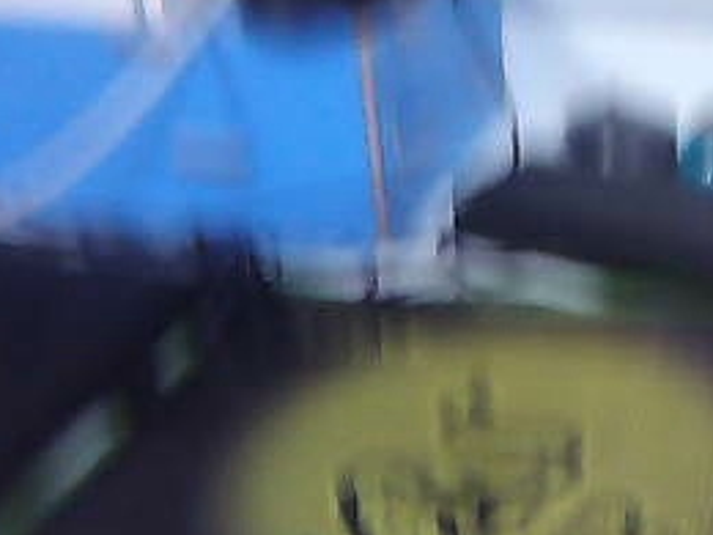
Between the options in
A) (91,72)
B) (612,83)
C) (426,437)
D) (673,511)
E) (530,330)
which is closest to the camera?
(673,511)

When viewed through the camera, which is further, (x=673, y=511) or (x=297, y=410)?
(x=297, y=410)

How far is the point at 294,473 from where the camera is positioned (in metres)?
0.475

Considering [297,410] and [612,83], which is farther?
[612,83]

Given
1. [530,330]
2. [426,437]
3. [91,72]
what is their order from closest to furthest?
[426,437] → [530,330] → [91,72]

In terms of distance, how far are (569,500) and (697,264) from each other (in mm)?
149

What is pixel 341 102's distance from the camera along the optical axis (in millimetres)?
592

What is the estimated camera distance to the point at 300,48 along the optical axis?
0.588m

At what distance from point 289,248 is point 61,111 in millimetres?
132

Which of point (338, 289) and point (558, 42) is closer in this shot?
point (338, 289)

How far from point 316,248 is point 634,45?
0.245 m

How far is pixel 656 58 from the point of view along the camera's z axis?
0.733 m

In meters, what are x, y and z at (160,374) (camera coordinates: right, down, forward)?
(-0.081, 0.045, 0.541)

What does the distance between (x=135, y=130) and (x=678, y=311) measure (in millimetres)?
284

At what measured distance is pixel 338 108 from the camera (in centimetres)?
59.4

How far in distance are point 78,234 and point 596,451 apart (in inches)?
11.56

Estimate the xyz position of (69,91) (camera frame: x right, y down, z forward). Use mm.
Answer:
(-138, -85, 651)

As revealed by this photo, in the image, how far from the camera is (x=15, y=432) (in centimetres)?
47.8

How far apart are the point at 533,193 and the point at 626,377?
0.131m

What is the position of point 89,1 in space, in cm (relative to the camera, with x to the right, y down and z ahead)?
(-12.5, -12.6, 63.4)

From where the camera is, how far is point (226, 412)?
1.698ft

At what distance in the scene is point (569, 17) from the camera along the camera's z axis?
0.746 metres

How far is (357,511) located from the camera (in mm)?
450
